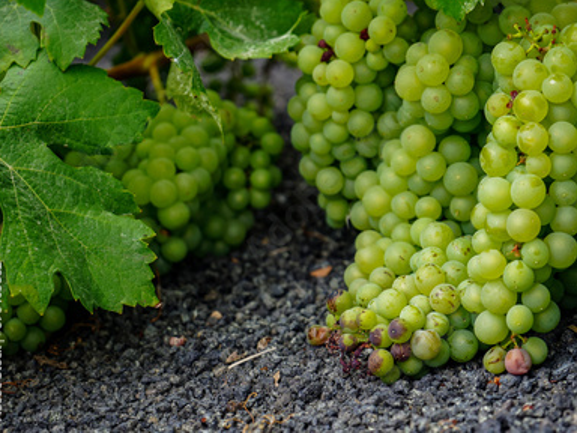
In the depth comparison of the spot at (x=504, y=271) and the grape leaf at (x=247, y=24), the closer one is the spot at (x=504, y=271).
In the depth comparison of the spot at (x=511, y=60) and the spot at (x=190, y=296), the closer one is the spot at (x=511, y=60).
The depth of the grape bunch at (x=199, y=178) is 66.0 centimeters.
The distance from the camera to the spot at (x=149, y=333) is 62.6 centimeters.
